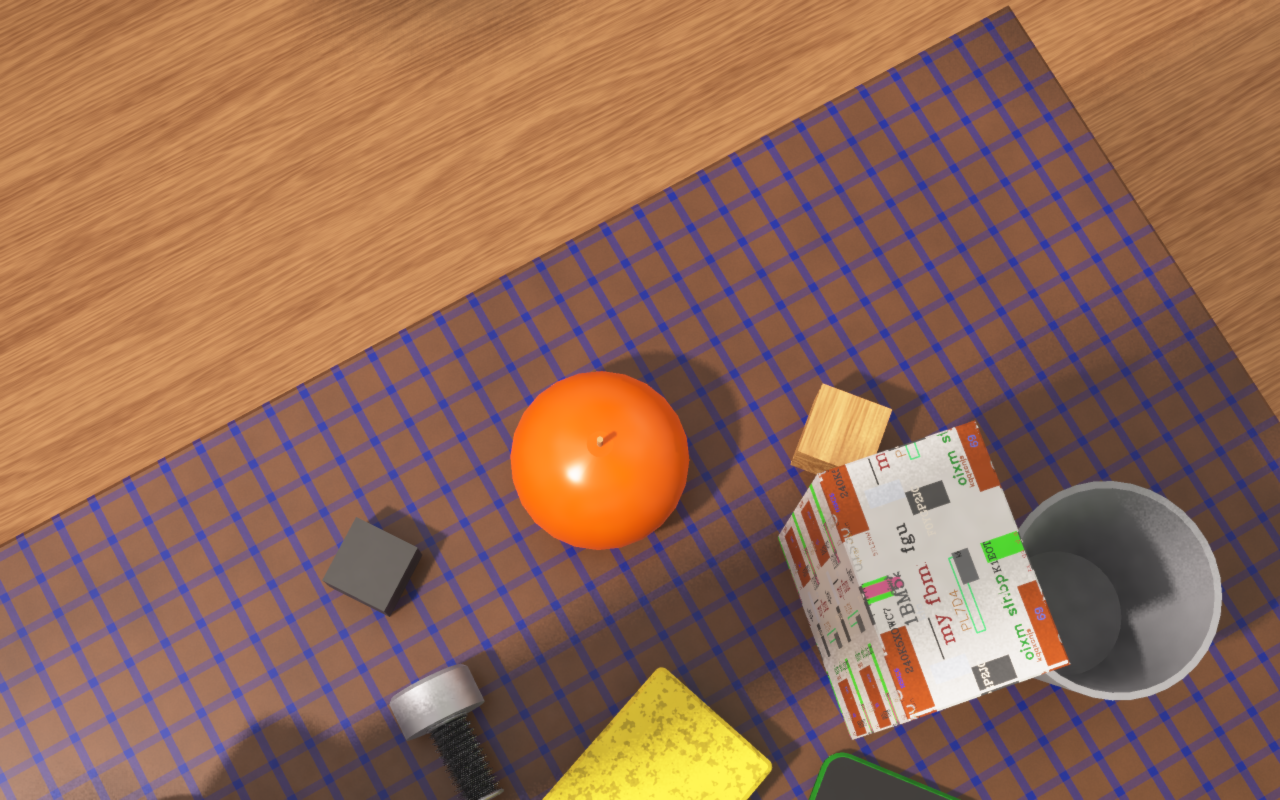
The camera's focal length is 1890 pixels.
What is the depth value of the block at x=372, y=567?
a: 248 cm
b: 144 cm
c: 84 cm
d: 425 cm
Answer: c: 84 cm
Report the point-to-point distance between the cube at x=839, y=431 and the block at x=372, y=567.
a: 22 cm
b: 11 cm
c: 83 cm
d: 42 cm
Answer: a: 22 cm
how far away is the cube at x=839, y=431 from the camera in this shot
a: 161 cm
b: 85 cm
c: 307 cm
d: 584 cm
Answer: b: 85 cm
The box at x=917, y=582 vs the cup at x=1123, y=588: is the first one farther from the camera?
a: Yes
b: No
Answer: b: No
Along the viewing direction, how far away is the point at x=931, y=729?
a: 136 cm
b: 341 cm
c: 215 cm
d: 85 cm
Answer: d: 85 cm
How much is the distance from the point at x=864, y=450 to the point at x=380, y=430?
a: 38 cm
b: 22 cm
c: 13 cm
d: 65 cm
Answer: b: 22 cm
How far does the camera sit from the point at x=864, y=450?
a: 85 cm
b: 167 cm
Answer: a: 85 cm
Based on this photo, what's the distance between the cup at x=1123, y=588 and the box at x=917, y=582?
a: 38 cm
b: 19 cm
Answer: b: 19 cm
